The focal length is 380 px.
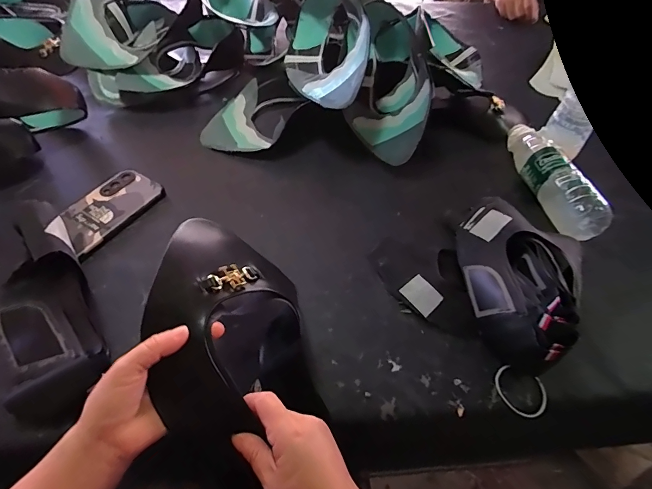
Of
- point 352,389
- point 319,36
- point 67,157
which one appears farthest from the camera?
point 319,36

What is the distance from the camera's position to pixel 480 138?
2.171 ft

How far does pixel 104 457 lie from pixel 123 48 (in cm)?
64.9

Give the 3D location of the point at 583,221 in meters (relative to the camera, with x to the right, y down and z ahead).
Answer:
(0.340, -0.031, 0.505)

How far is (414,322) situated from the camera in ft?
1.427

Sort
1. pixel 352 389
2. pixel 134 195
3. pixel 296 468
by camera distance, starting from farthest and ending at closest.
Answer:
1. pixel 134 195
2. pixel 352 389
3. pixel 296 468

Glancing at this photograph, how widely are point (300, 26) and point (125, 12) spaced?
31.3cm

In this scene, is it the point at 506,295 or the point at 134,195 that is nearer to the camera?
the point at 506,295

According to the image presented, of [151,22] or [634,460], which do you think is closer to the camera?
[151,22]

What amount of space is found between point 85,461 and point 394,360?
0.913 ft

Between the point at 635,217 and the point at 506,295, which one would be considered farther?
the point at 635,217

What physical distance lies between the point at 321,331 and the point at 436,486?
0.751 meters

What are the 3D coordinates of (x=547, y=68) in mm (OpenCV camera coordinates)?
(462, -367, 798)

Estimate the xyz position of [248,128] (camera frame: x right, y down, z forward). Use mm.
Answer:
(-127, -192, 632)

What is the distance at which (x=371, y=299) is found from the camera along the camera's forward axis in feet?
1.484

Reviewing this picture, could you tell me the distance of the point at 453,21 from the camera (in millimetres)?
954

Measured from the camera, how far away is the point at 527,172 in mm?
576

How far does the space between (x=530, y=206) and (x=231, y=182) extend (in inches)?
17.64

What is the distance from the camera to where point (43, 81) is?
53.8 cm

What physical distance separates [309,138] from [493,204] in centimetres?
31.2

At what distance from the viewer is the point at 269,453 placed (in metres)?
0.276

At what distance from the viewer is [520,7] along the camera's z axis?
0.950m

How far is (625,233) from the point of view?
0.555m
